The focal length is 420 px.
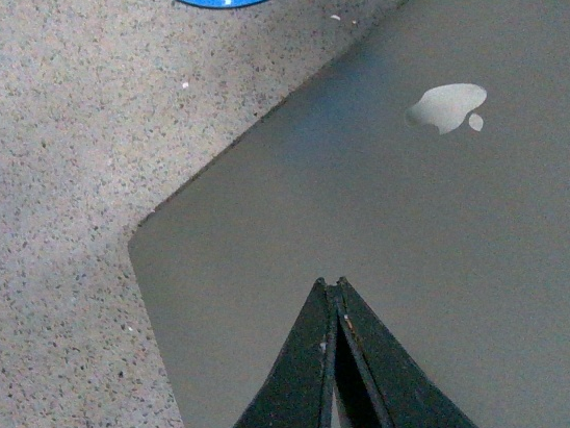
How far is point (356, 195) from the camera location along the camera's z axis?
0.760 feet

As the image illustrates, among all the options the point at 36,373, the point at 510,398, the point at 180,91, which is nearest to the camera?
the point at 510,398

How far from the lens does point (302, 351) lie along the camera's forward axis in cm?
7.3

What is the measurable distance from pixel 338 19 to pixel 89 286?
225 millimetres

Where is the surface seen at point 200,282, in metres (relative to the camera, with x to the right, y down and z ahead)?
(-0.046, 0.038, 0.229)

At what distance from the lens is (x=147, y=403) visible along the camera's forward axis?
222 millimetres

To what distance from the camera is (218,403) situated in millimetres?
218

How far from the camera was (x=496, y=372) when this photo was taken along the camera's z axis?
203 millimetres

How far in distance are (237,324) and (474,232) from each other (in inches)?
5.33

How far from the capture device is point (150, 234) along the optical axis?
0.776ft

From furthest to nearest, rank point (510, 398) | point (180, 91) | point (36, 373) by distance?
point (180, 91)
point (36, 373)
point (510, 398)

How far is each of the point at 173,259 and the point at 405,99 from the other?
0.536ft

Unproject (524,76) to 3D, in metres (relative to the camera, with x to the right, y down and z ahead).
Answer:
(0.140, -0.080, 0.237)

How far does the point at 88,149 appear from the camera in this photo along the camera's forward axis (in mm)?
254

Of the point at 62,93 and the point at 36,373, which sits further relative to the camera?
the point at 62,93

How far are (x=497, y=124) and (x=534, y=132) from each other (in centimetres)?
2.0

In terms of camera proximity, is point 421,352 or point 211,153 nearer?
point 421,352

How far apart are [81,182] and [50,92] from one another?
0.067 metres

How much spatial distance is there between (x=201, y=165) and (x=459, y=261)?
6.12 inches

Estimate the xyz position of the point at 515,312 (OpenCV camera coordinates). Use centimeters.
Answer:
(11.6, 5.0, 20.8)

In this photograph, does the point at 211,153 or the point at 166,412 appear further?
the point at 211,153

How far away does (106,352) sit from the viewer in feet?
0.750

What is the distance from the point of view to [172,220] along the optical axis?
23.6 centimetres
